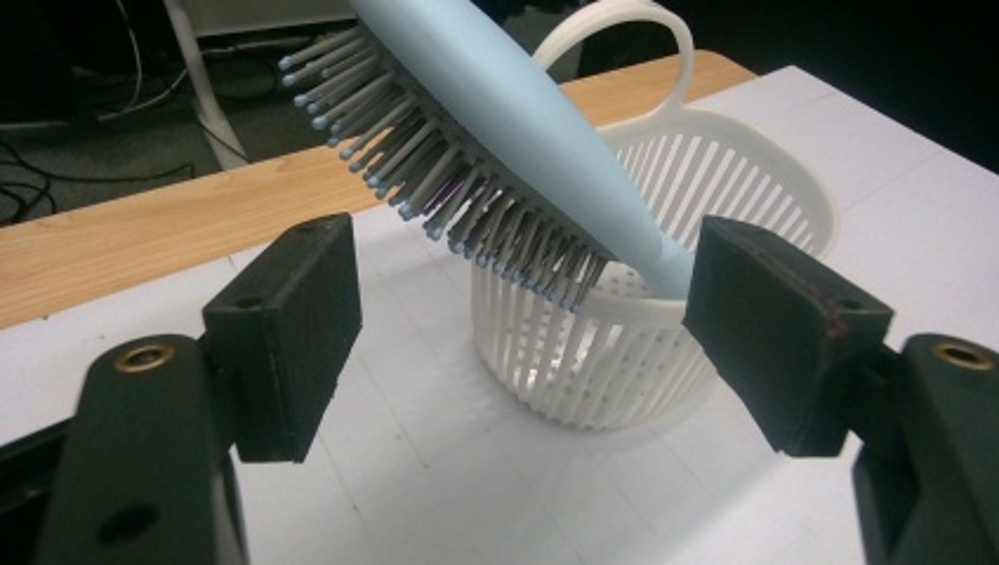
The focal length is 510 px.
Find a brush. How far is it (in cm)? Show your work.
Location: (479, 151)
Edges: (426, 231), (568, 100)
Size in pixels = sqrt((568 - 426)^2 + (231 - 100)^2) = 193 px
True size: about 4.2 cm
Distance = focal length * true size / size in pixels = 510 * 4.2 / 193 = 11.1 cm
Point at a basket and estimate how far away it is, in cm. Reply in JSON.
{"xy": [604, 366], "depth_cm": 17.8}
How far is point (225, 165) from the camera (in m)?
1.31
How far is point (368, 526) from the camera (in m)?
0.19
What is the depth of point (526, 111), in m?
0.10
